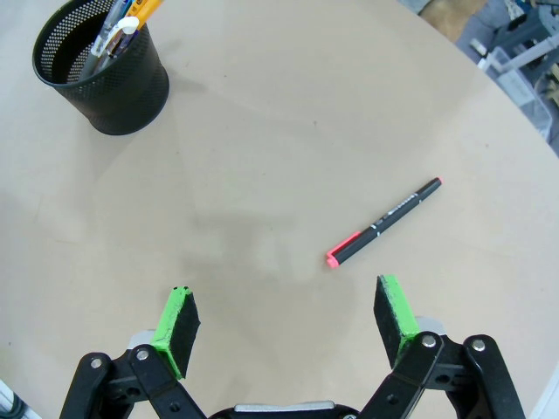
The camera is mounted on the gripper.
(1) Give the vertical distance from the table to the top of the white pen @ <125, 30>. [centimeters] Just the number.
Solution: 12.1
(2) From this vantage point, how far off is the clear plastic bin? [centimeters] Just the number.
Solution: 110.7
